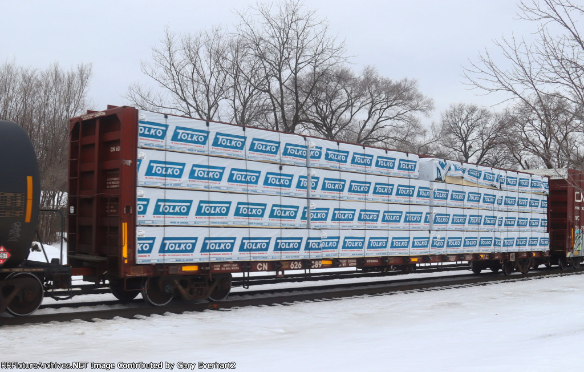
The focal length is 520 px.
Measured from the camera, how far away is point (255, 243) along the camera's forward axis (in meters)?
11.3

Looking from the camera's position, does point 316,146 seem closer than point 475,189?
Yes

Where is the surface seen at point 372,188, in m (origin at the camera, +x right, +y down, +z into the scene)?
(2.12, 0.07, 13.62)

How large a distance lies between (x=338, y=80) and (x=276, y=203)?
28.1m

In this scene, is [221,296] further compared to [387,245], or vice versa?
[387,245]

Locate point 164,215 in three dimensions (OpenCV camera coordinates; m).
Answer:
(-2.43, 0.57, 9.88)

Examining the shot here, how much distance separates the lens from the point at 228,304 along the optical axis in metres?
10.9

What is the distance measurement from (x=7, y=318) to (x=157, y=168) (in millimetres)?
3532

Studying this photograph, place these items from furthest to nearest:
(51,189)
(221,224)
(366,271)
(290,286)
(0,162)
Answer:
(51,189) → (366,271) → (290,286) → (221,224) → (0,162)

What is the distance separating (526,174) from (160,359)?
1635cm

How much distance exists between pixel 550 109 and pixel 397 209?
6568mm

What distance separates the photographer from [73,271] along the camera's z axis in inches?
386

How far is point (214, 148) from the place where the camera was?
35.1 feet

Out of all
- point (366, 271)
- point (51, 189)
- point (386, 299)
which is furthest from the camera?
point (51, 189)

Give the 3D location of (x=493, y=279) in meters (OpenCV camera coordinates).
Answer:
(6.87, 3.20, 17.66)

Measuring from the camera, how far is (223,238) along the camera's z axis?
10.8 meters

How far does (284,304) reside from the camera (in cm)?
1141

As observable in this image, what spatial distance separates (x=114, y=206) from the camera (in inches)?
392

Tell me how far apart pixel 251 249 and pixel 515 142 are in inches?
226

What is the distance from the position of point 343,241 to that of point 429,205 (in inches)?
143

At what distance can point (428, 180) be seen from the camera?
15219mm

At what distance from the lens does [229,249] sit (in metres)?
10.9

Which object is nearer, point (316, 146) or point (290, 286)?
point (316, 146)
